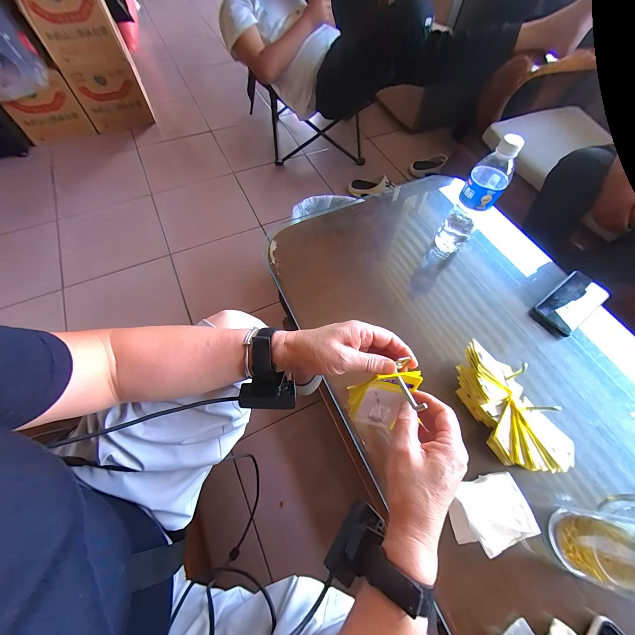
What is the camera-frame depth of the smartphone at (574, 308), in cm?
54.8
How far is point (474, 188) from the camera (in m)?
0.486
